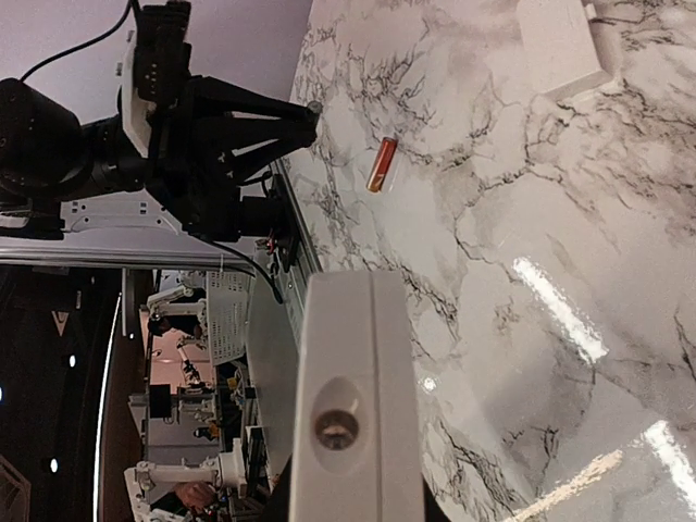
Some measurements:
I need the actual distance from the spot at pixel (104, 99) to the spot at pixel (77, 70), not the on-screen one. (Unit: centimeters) 8.1 cm or so.
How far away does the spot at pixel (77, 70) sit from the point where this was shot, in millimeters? Its depth is about 500 mm.
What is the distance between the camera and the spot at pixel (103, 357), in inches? Somewhere near 164.6 in.
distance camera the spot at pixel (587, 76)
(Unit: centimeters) 10.7 cm from the camera.
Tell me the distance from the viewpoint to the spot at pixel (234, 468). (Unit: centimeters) I'd estimate 91.5 cm.
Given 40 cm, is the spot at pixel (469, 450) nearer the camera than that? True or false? True
